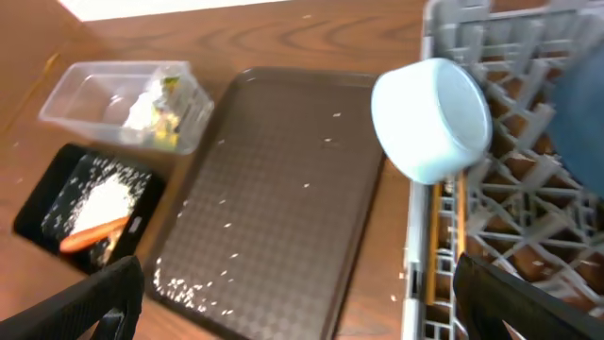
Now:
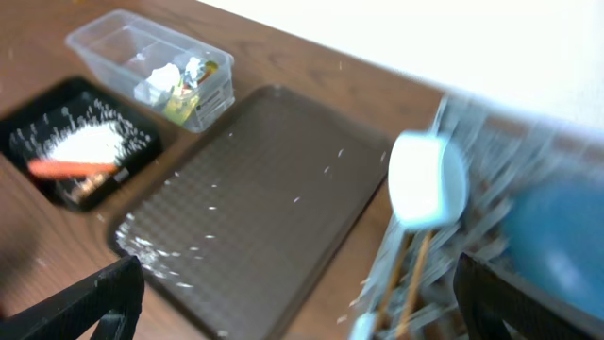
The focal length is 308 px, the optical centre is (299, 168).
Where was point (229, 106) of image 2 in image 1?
[211, 112]
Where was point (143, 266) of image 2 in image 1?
[185, 305]
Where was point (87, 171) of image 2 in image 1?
[107, 231]
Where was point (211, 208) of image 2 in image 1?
[227, 225]
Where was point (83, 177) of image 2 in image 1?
[107, 237]
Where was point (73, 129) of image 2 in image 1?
[85, 196]
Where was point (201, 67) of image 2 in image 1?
[163, 88]
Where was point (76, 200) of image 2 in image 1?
[106, 263]
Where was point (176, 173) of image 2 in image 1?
[184, 202]
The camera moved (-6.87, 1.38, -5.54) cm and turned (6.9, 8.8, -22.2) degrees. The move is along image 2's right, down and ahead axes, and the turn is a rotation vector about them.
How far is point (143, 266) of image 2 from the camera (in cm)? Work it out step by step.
In image 1: (185, 305)
Lens distortion: small
With the camera's turn undone = (185, 305) rotated by (-6.9, -8.8, 22.2) degrees = (61, 293)
Parallax in x = 61 - 143 = -82 px
Pixels from centre = 61 - 299 = -238 px
Depth = (focal length · move right - pixels from centre · move ahead) / parallax = (308 · (-6.87) - (-238) · (-5.54)) / (-82) = (-2115.96 - 1318.52) / (-82) = -3434.48 / (-82) = 41.9 cm
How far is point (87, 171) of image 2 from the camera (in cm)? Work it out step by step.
In image 1: (107, 231)
Lens distortion: small
With the camera's turn undone = (107, 231) rotated by (-6.9, -8.8, 22.2) degrees = (11, 181)
Parallax in x = 11 - 87 = -76 px
Pixels from centre = 11 - 299 = -288 px
Depth = (focal length · move right - pixels from centre · move ahead) / parallax = (308 · (-6.87) - (-288) · (-5.54)) / (-76) = (-2115.96 - 1595.52) / (-76) = -3711.48 / (-76) = 48.8 cm
